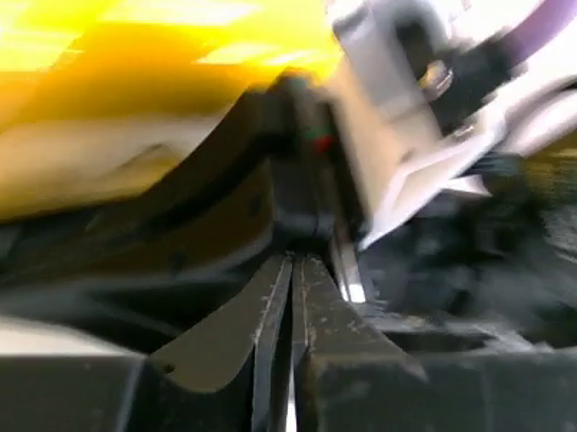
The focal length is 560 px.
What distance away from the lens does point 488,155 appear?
180 millimetres

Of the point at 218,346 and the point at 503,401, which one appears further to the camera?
the point at 218,346

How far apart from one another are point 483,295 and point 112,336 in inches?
5.39

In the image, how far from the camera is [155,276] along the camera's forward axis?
0.172m

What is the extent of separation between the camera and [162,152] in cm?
31.3

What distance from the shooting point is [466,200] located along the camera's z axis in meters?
0.191

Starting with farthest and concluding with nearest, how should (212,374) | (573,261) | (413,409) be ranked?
(573,261) > (212,374) > (413,409)

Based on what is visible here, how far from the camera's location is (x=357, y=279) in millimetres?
155

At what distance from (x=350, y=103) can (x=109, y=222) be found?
3.52 inches

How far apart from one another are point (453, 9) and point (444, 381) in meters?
0.100

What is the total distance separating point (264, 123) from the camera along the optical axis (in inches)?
6.37

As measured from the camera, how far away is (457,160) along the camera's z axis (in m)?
0.140

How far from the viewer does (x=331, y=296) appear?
0.107 metres

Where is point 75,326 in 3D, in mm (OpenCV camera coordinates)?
(-76, 40, 204)

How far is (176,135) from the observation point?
0.305 metres

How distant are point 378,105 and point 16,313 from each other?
144 millimetres

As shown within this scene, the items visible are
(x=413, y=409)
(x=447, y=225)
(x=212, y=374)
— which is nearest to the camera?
(x=413, y=409)

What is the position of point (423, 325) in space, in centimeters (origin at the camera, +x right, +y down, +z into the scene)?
(5.0, 4.1, 20.8)

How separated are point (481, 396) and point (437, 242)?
171mm

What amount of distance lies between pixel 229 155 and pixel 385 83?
0.187ft

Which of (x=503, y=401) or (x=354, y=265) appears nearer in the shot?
(x=503, y=401)

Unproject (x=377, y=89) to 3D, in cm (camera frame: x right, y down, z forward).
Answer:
(2.1, -3.0, 12.9)

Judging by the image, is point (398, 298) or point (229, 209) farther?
point (398, 298)
